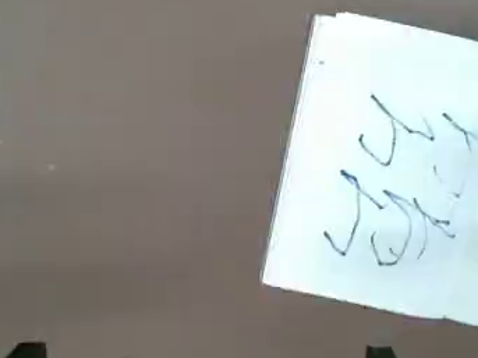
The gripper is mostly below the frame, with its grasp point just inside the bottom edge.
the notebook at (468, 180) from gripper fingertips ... 31.2 cm
